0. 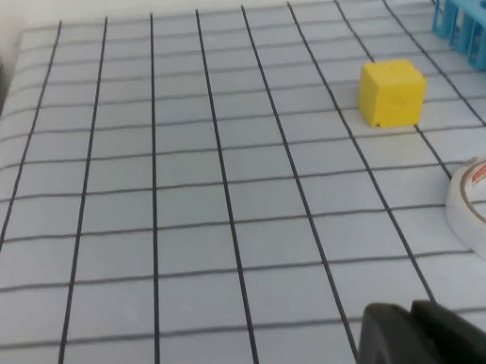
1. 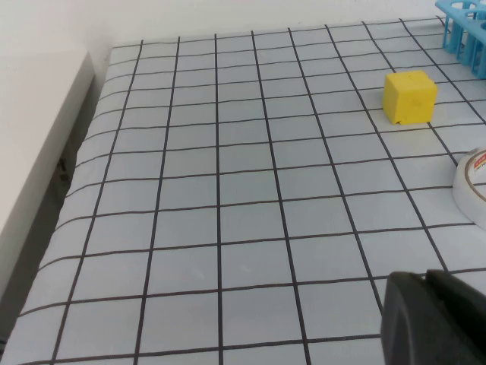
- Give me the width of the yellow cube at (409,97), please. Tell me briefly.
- Measured across, the yellow cube at (409,97) comes to 50 mm.
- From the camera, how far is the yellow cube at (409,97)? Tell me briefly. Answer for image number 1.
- The yellow cube at (409,97) has a depth from the camera of 444 mm.
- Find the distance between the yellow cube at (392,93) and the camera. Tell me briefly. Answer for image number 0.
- Seen from the camera, the yellow cube at (392,93) lies at a depth of 444 mm.
